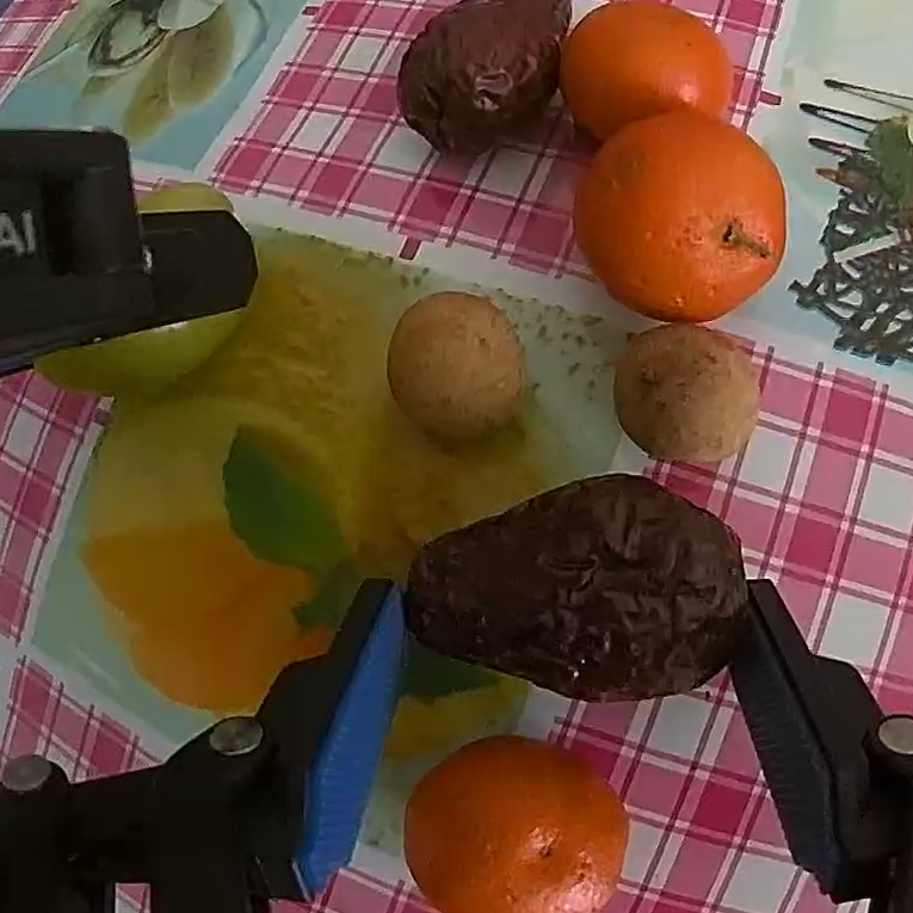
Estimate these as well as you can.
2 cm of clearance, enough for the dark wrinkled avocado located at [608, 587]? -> no
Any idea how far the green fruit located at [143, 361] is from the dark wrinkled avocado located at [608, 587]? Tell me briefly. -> 9.8 cm
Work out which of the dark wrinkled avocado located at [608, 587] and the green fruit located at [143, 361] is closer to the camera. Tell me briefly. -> Pretty sure it's the dark wrinkled avocado.
